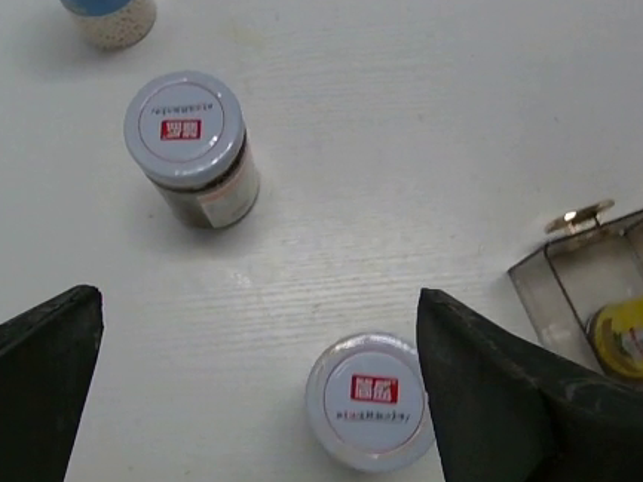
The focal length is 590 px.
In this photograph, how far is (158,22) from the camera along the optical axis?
41.6 cm

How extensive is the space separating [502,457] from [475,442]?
0.013 metres

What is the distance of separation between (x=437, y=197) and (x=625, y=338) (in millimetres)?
135

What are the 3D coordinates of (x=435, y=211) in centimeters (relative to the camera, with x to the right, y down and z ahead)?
(7.3, -1.9, 38.3)

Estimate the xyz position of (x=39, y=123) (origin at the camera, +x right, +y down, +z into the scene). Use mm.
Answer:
(-199, -83, 395)

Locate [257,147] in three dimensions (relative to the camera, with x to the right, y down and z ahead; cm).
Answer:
(-4.4, -6.3, 39.3)

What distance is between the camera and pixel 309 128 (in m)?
0.397

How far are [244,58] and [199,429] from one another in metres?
0.252

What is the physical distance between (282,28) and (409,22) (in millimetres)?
90

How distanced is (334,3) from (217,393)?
284mm

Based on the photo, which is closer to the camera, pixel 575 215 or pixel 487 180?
pixel 575 215

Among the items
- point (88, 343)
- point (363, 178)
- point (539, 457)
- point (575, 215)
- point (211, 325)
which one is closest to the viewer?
point (539, 457)

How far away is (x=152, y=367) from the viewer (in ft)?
1.162

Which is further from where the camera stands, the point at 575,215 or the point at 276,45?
the point at 276,45

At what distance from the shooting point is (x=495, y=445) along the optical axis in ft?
0.318

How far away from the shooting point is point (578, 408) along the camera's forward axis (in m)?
0.075

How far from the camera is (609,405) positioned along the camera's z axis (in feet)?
0.254

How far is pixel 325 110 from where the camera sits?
40.0cm

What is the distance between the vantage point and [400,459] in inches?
10.05

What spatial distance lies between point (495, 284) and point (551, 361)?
0.929 feet

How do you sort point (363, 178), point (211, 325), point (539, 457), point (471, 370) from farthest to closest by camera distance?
point (363, 178) → point (211, 325) → point (471, 370) → point (539, 457)

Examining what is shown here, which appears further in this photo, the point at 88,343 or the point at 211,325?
the point at 211,325

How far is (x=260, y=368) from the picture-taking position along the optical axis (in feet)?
1.167
